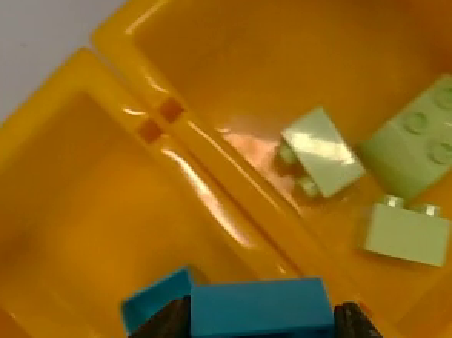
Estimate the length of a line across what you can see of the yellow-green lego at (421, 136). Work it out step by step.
Physical size ≈ 3.1 cm
Edge pixels: (401, 112), (450, 169)
Size in the image = √((450 - 401)² + (169 - 112)²) = 75 px
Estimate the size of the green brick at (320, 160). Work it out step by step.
Physical size ≈ 3.2 cm
Edge pixels: (294, 123), (341, 189)
Size in the image = √((341 - 294)² + (189 - 123)²) = 81 px
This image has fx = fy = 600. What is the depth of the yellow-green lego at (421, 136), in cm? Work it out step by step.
Depth = focal length · physical size / size in the image = 600 · 3.1 / 75 = 24.8 cm
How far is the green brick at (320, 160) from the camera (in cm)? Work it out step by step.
Depth = focal length · physical size / size in the image = 600 · 3.2 / 81 = 23.7 cm
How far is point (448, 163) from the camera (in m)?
0.246
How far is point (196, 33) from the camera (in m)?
0.221
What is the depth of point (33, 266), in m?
0.266
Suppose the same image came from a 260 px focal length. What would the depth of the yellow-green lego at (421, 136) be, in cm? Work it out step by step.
Depth = focal length · physical size / size in the image = 260 · 3.1 / 75 = 10.7 cm
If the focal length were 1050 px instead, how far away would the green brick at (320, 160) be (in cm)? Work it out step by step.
Depth = focal length · physical size / size in the image = 1050 · 3.2 / 81 = 41.5 cm
